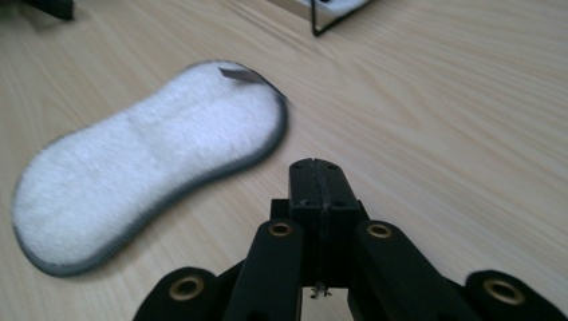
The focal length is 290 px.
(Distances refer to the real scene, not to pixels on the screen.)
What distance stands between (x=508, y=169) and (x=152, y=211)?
19.3 centimetres

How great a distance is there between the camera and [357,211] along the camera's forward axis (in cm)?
7.4

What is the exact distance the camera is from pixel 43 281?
0.504 feet

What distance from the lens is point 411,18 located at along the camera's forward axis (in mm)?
231

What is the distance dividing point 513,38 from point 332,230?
22.5cm

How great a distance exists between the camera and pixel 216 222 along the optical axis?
0.523 ft

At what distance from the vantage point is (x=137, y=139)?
177mm

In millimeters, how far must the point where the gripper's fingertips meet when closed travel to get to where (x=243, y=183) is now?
67

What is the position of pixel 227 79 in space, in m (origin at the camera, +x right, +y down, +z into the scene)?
(-0.040, -0.057, 0.205)

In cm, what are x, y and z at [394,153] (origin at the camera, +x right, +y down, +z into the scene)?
(6.4, -0.4, 16.8)

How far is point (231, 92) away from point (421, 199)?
0.135m

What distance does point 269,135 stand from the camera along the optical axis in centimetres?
17.6

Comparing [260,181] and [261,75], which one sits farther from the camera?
[261,75]

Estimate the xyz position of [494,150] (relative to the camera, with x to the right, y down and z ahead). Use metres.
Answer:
(0.117, -0.005, 0.161)

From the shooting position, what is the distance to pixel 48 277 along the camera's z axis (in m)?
0.154

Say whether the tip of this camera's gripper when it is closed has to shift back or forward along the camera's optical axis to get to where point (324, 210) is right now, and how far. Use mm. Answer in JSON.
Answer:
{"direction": "back", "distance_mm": 36}

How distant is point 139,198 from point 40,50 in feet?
0.776

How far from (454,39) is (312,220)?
0.681 feet

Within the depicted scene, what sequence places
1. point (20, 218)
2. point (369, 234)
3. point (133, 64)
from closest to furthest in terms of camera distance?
point (369, 234) → point (20, 218) → point (133, 64)

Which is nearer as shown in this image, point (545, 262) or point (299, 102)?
point (545, 262)

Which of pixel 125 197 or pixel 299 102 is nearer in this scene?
pixel 125 197

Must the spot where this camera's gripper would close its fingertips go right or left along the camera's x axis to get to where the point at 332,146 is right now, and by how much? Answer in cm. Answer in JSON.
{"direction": "right", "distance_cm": 2.1}

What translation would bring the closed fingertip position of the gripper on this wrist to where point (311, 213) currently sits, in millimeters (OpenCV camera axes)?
(-2, 7, -36)

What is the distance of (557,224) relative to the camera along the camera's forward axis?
136mm

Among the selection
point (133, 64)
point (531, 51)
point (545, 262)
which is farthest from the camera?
point (133, 64)

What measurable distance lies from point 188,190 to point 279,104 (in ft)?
0.259

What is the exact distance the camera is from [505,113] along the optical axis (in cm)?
17.2
